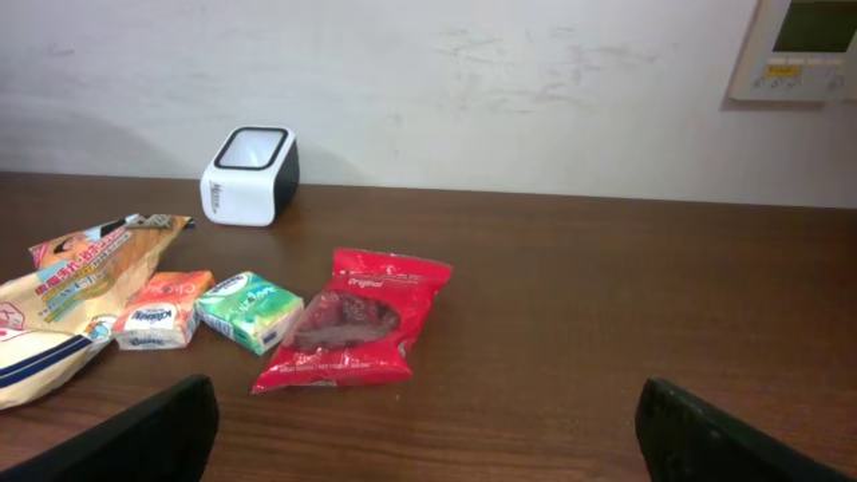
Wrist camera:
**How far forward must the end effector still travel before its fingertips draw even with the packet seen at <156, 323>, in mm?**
Estimated 202 mm.

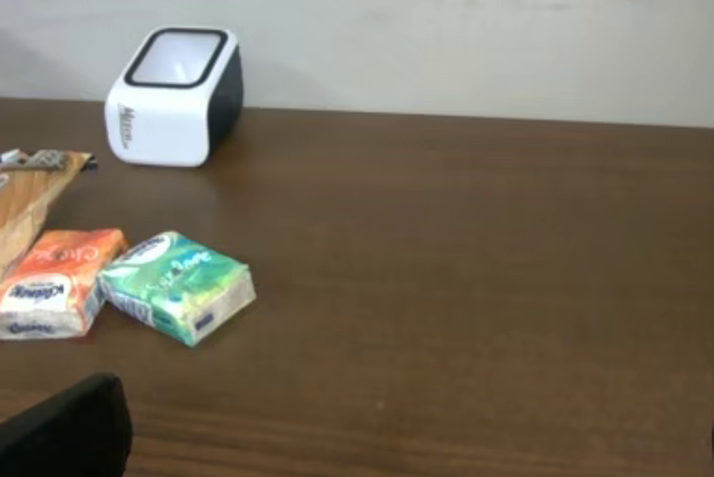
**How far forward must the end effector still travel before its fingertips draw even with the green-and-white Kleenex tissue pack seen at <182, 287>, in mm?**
Estimated 216 mm.

